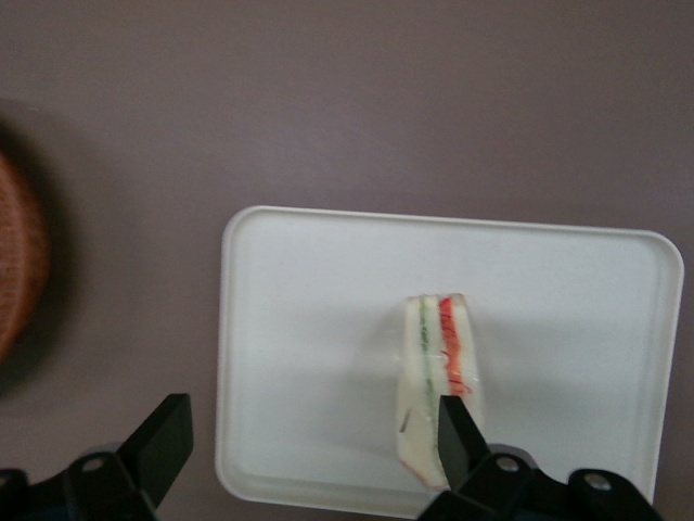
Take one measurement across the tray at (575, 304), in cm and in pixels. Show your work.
Physical size ≈ 38.4 cm
Opposite edges: (219, 354), (667, 383)
Size in pixels = √((667 − 219)² + (383 − 354)²) = 449 px
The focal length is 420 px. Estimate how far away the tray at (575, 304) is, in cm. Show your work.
Distance from the camera = focal length × physical size / size in pixels = 420 × 38.4 / 449 = 35.9 cm
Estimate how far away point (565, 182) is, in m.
0.345
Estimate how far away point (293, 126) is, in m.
0.359
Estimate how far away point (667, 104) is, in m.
0.335
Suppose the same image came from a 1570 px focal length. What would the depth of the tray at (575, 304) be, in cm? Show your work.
Distance from the camera = focal length × physical size / size in pixels = 1570 × 38.4 / 449 = 134.3 cm
